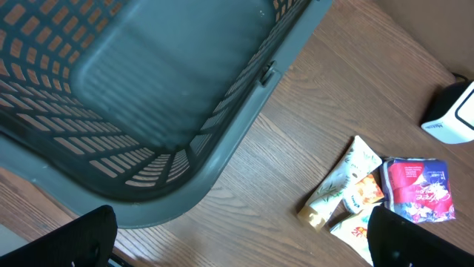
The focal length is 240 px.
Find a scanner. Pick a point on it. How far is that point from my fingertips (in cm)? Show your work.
Where the fingertips would meet: at (235, 219), depth ~ 9.5 cm
Scanner: at (453, 115), depth ~ 48.6 cm
Ahead = object depth - fingertip depth = 48.6 - 9.5 = 39.1 cm
Right of the fingertips ~ 44.2 cm
Down from the fingertips ~ -7.2 cm
Straight-line distance = sqrt(ahead**2 + right**2 + down**2) = sqrt(39.1**2 + 44.2**2 + (-7.2)**2) = 59.4 cm
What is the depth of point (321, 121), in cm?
50.5
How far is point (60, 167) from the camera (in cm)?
17.0
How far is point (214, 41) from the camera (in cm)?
44.9
